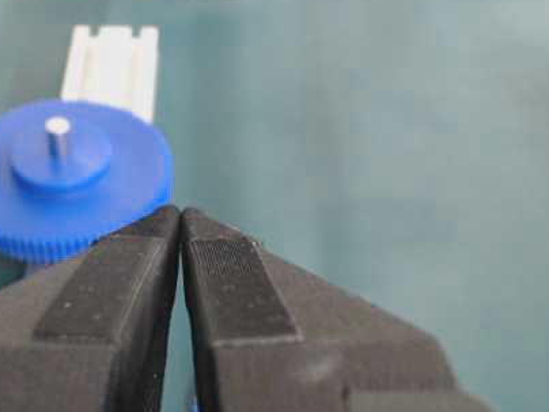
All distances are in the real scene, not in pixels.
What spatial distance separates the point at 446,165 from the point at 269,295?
1.627 feet

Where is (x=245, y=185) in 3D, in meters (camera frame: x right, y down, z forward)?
(-0.019, -0.013, 0.560)

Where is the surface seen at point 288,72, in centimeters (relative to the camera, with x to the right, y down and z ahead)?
(1.1, -10.1, 65.8)

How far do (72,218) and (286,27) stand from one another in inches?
12.92

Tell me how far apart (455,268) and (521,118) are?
17.1cm

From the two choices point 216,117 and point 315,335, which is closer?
point 315,335

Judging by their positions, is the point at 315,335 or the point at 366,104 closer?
the point at 315,335

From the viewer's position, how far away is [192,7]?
2.347ft

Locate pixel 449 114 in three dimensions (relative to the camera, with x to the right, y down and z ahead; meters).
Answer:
(0.126, -0.066, 0.635)

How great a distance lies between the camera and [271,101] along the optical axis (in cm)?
63.0

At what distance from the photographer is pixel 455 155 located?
0.600 metres

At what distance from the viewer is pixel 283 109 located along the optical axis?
62.4 cm

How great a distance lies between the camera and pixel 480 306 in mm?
495

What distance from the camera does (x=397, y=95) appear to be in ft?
2.121

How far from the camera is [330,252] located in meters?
0.522

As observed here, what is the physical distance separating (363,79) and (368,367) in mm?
581

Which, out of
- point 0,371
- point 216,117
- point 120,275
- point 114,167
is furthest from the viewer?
point 216,117

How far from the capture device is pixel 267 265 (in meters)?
0.125

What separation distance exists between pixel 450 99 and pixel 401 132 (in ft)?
0.192

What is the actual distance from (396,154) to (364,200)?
0.054 metres

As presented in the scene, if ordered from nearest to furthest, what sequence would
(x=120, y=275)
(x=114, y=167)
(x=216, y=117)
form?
(x=120, y=275), (x=114, y=167), (x=216, y=117)

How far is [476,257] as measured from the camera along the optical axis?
528 mm
